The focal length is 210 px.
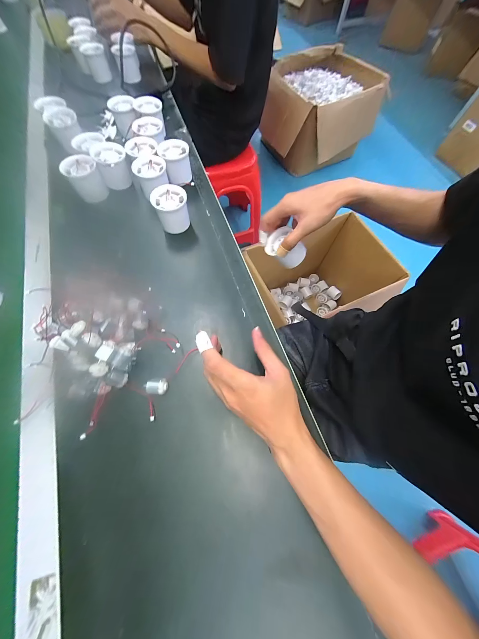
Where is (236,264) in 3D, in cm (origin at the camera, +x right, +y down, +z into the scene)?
(-0.6, -9.3, 35.6)

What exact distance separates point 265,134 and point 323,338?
5.003 feet

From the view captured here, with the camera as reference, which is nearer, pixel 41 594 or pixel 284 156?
pixel 41 594

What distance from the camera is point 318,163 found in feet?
5.163

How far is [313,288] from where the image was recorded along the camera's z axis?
44.97 inches

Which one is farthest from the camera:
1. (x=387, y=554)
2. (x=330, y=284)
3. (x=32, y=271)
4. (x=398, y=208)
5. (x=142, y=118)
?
(x=330, y=284)

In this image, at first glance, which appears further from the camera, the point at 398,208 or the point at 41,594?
the point at 398,208

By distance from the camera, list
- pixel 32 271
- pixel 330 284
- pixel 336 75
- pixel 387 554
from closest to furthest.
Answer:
1. pixel 387 554
2. pixel 32 271
3. pixel 330 284
4. pixel 336 75

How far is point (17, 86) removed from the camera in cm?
76.7

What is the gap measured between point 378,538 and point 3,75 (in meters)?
1.526

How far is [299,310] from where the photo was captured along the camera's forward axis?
52.4cm

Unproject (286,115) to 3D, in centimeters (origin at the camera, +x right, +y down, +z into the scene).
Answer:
(28.2, -122.0, 125.4)

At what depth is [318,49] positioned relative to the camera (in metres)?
1.333

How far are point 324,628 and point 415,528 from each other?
550 millimetres

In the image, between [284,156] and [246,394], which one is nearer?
[246,394]

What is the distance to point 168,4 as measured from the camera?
0.668m

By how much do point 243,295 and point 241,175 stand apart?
825 millimetres

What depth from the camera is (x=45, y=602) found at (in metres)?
0.201

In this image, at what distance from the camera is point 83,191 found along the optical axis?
37.8 cm

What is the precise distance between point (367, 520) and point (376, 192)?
15.30 inches

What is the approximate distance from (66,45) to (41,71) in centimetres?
10.4

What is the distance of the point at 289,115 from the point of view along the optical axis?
4.137 feet

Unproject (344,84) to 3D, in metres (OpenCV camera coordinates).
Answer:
(0.713, -1.587, 1.420)
